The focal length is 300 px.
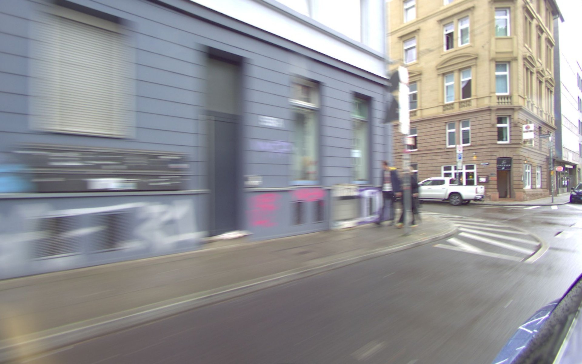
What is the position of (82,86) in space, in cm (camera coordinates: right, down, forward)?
(-329, -142, 484)

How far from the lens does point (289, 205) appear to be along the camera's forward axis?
7.26 meters

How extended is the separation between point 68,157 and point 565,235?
11925 millimetres

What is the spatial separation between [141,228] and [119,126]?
5.65 ft

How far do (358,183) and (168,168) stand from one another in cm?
602

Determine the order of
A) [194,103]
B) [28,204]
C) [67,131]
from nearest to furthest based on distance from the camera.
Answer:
[28,204]
[67,131]
[194,103]

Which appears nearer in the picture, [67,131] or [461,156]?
[67,131]

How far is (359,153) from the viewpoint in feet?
33.2

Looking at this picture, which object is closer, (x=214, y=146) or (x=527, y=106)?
(x=214, y=146)

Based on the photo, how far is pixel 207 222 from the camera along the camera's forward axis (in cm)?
615

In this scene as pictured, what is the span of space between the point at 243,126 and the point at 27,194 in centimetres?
390

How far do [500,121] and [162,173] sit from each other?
2942 cm

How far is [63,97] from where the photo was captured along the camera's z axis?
4659mm

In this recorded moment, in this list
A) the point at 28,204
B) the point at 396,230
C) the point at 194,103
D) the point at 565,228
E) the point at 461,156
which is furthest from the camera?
the point at 461,156

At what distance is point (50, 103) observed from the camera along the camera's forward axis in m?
4.57

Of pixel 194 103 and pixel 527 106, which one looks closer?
pixel 194 103

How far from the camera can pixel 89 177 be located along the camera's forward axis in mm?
4610

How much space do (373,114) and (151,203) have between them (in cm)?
724

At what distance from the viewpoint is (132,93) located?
5.08 metres

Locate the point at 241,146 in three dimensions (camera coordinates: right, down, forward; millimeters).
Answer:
(-1031, -701, 6741)

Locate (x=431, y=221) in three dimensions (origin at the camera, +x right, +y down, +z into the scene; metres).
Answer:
(4.65, 1.35, 9.69)

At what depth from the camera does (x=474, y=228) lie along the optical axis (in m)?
9.62

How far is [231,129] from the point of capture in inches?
260
